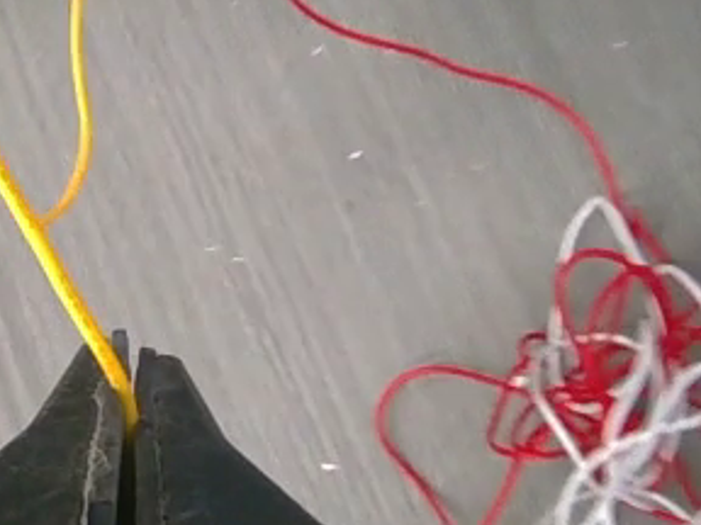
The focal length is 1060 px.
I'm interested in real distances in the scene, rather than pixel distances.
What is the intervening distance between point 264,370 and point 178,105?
3.57 inches

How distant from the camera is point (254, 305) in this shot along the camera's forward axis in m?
0.335

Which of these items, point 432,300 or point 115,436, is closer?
point 115,436

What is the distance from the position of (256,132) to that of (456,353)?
0.092 m

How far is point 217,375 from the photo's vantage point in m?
0.338

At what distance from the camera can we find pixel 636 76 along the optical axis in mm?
302

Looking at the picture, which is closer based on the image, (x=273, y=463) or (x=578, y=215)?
(x=578, y=215)

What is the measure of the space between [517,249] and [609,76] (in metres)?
0.053

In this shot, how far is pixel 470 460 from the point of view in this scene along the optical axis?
1.035ft

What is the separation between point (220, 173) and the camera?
0.338m

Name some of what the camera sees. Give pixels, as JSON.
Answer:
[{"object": "red strand", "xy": [405, 54]}]

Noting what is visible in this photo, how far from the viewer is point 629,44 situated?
303mm

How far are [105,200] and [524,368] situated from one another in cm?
14.6

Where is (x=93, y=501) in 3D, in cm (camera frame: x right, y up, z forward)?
(-2.2, -2.0, 8.7)

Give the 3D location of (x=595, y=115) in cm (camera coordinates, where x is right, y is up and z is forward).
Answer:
(6.5, 4.1, 30.5)

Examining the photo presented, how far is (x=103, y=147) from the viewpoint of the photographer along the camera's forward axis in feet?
1.151

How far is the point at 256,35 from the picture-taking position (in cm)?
33.4

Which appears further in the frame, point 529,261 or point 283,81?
point 283,81
